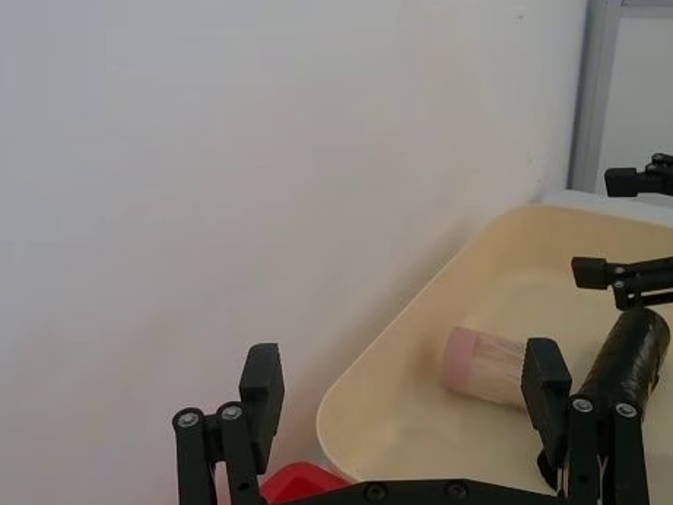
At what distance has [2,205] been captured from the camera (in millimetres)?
206

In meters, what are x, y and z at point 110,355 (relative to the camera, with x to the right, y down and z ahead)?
(-0.098, 0.045, 0.255)

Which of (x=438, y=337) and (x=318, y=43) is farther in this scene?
(x=438, y=337)

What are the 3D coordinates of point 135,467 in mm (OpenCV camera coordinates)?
(-96, 103, 277)

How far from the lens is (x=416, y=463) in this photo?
38.8cm

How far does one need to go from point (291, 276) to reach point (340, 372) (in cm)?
10.2

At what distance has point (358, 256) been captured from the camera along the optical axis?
1.380 feet

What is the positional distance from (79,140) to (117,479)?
0.15 m

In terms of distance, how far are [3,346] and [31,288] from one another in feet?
0.07

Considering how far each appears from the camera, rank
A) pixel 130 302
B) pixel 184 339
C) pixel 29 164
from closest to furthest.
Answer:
pixel 29 164 < pixel 130 302 < pixel 184 339

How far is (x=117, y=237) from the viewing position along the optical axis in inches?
9.71

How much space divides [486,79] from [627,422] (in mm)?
435

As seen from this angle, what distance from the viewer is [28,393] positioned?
0.741 feet

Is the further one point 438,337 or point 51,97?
point 438,337

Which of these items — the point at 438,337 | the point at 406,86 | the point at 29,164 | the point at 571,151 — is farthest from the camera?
the point at 571,151

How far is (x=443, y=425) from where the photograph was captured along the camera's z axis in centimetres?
41.5

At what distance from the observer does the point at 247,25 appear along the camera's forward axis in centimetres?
27.9

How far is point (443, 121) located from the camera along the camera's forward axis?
1.552 feet

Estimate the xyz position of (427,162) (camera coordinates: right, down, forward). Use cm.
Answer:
(7.4, -7.3, 46.9)

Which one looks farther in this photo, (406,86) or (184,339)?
(406,86)

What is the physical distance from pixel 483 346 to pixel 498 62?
270 millimetres

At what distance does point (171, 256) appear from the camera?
27.3cm
